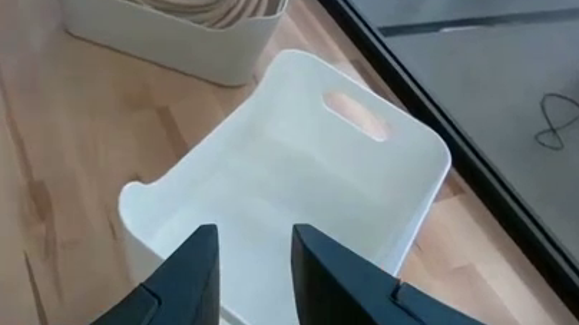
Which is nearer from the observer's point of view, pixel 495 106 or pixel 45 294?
pixel 45 294

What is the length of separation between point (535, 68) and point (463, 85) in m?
0.514

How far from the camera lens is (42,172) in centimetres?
29.9

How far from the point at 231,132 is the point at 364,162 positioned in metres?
0.105

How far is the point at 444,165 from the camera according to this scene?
315 mm

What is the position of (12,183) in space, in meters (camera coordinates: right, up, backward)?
(-0.184, -0.014, -0.286)

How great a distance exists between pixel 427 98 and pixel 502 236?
0.144 metres

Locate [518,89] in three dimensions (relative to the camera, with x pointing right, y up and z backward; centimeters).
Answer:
(101.3, 32.7, -226.3)

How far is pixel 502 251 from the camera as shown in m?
0.401

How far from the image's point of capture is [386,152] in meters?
0.350

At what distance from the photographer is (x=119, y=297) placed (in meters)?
0.269

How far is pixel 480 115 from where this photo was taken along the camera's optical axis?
2.049 meters

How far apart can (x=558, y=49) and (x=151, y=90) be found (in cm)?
272.0

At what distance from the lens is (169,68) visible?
39.6 centimetres

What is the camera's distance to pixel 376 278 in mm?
83

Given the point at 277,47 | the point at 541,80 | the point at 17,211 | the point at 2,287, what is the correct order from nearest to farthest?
the point at 2,287 → the point at 17,211 → the point at 277,47 → the point at 541,80

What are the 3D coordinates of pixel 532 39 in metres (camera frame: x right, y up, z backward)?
(1.229, 0.630, -2.595)

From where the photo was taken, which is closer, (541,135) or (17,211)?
(17,211)

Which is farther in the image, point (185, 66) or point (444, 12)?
point (444, 12)

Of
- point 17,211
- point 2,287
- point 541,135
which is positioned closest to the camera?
point 2,287

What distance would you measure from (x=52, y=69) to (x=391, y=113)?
10.44 inches

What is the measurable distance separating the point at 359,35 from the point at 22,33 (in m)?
0.330

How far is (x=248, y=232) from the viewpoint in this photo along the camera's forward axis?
326 mm
